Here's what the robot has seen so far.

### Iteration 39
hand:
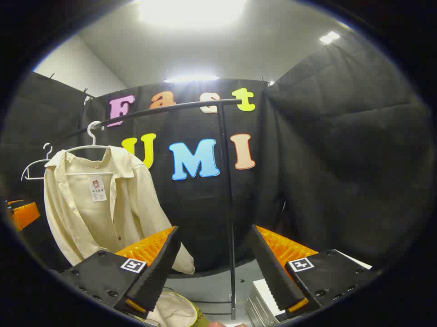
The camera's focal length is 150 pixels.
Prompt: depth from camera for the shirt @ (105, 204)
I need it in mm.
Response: 343 millimeters


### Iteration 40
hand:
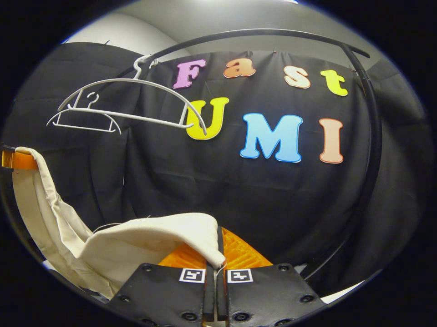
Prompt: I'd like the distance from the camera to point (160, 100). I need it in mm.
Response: 942 millimeters

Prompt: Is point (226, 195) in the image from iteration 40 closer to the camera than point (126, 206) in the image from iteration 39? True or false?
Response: False

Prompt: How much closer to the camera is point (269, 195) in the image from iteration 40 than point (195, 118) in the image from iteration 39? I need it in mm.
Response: 268 millimeters

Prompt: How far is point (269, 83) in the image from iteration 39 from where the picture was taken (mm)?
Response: 1065 millimeters

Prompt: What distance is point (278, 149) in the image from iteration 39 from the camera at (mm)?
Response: 991 millimeters

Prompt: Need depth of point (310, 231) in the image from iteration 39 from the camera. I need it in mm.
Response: 650 millimeters

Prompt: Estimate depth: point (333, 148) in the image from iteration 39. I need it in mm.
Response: 537 millimeters

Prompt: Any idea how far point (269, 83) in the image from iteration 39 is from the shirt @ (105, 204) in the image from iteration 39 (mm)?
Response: 1461 millimeters

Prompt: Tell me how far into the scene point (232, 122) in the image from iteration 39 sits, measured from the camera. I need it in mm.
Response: 1022 millimeters

